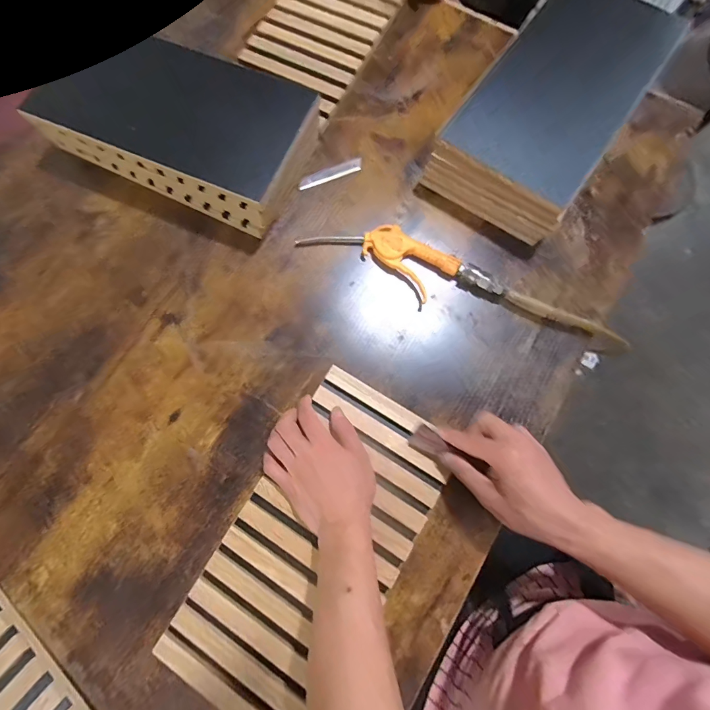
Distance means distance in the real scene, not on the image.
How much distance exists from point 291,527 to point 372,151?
53.4 cm

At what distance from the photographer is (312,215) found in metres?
0.537

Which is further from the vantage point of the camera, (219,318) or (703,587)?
(219,318)

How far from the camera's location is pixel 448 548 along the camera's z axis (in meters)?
0.464

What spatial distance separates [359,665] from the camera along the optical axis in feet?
0.992

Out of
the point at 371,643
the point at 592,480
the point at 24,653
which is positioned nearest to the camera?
the point at 371,643

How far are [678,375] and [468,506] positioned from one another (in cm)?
131.1

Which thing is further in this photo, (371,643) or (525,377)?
(525,377)

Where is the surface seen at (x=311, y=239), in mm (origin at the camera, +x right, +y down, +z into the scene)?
(-65, -168, 530)

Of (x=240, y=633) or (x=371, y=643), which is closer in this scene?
(x=371, y=643)

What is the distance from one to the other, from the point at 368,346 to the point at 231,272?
0.217 m

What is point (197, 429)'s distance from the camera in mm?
474

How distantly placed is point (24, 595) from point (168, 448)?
0.734ft

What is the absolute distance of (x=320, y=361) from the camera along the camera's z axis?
503mm

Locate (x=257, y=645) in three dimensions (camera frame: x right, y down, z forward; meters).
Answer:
(-0.106, 0.306, 0.417)

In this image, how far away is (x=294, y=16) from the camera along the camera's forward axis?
578 mm

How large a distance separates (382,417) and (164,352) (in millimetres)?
296

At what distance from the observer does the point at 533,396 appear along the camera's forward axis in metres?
0.507

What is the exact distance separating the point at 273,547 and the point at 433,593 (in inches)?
7.38

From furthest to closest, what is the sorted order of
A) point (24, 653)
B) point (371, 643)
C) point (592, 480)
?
point (592, 480), point (24, 653), point (371, 643)

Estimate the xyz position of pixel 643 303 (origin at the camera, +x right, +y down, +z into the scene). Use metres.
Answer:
(0.935, -0.178, 1.311)

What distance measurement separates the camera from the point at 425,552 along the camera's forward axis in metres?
0.465

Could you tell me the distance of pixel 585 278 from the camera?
545 millimetres
